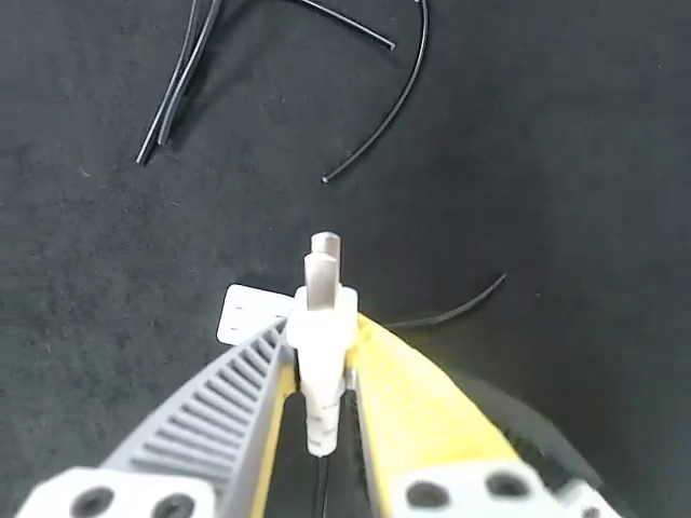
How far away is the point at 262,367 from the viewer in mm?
109

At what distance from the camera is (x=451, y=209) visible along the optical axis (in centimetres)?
31.2

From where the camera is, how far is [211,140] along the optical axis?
0.928 feet

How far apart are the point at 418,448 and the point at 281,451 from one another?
0.226 metres

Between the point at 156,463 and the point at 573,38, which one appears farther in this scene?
the point at 573,38

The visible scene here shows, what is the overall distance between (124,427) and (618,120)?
1.203 ft

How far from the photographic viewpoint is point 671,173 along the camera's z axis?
34.3cm

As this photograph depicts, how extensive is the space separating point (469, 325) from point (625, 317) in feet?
0.378

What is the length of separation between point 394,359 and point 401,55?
24.0cm

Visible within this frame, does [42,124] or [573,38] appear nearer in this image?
[42,124]

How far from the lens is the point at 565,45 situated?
1.065 feet

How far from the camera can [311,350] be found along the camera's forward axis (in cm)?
11.7

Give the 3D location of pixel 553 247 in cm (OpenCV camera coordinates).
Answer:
(14.5, -0.4, 32.7)

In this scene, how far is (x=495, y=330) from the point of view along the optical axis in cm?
32.1

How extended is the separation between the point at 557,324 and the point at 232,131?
243mm

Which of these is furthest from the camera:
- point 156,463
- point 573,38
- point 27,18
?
point 573,38

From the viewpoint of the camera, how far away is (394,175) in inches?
11.99

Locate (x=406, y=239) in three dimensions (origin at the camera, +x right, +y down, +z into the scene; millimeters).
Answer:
(45, -9, 307)

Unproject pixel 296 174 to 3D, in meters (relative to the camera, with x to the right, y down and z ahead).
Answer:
(-0.023, -0.047, 0.293)

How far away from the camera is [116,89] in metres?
0.273

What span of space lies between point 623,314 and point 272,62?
11.22 inches

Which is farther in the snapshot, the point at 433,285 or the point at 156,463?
the point at 433,285

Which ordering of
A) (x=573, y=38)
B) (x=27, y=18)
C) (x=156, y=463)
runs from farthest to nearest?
1. (x=573, y=38)
2. (x=27, y=18)
3. (x=156, y=463)
